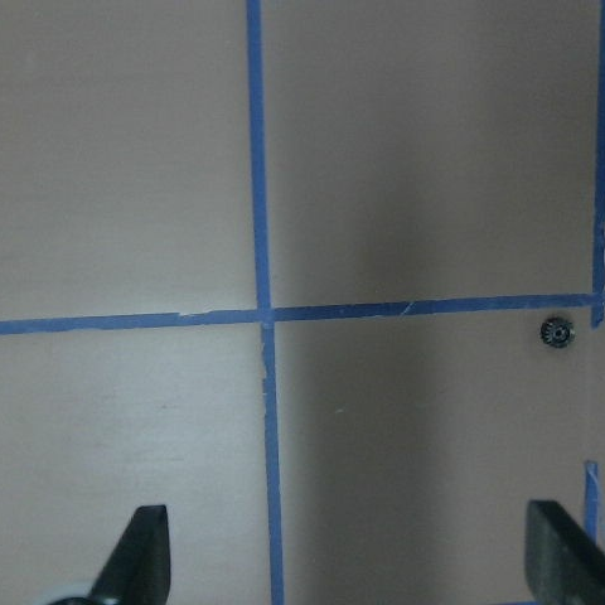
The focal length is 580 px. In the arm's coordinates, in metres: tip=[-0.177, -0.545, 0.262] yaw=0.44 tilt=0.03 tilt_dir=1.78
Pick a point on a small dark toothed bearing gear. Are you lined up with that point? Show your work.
Small dark toothed bearing gear: pixel (556, 330)
Where the gripper would land: (315, 352)
Gap right in the picture ≈ 0.176 m
Gap up in the picture ≈ 0.012 m
Picture right, in the arm's axes = (cos(yaw), sin(yaw)) = (cos(0.44), sin(0.44)) = (0.905, 0.426)
Picture up, in the arm's axes = (-sin(yaw), cos(yaw)) = (-0.426, 0.905)
Move = gap right × picture right + gap up × picture up = 0.176 × (0.905, 0.426) + 0.012 × (-0.426, 0.905) = (0.154, 0.086) m
Goal = tip + move = (-0.177, -0.545) + (0.154, 0.086) = (-0.023, -0.459) m
Length of the move = √(0.154² + 0.086²) = 0.176 m
Lined up (within 0.02 m)? 0.176 ≥ 0.02, so no
